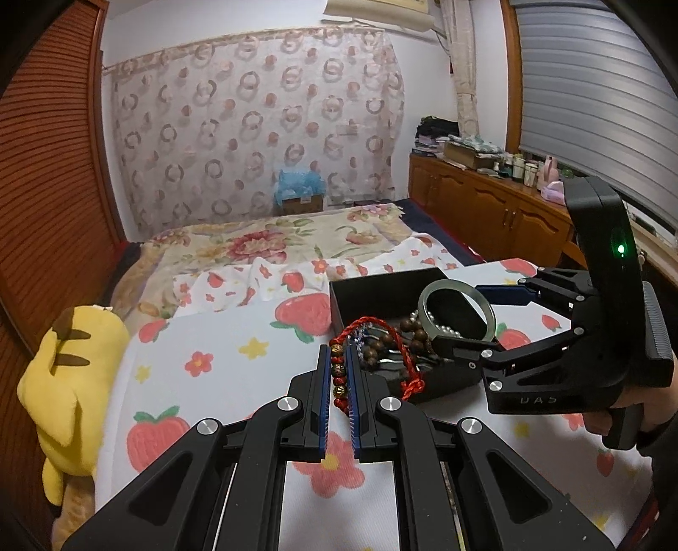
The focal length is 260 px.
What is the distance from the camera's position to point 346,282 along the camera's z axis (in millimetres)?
265

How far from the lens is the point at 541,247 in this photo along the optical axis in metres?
1.04

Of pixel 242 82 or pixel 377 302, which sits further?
pixel 242 82

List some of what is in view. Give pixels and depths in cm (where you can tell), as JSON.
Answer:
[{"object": "yellow plush toy", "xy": [68, 381]}, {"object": "box", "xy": [381, 288], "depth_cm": 27.8}, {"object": "bangle", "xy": [483, 309]}, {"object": "red cord bracelet", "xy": [383, 339]}]

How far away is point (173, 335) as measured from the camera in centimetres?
27.7

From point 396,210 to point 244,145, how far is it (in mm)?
1205

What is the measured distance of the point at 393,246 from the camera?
1032 mm

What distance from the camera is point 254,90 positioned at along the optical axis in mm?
1394

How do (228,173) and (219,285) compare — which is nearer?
(219,285)

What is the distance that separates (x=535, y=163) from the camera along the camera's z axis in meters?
1.23

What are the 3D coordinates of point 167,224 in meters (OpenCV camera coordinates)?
(-1.365, -0.516, 1.716)

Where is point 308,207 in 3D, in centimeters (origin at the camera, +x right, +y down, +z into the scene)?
(-21.3, -57.8, 178.1)

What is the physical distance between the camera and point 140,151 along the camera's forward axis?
1.31 meters

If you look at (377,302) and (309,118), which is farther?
(309,118)

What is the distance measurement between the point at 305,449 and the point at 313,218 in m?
1.27

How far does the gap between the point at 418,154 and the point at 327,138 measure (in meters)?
0.79

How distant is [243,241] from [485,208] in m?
1.40

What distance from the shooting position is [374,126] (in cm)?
176.0
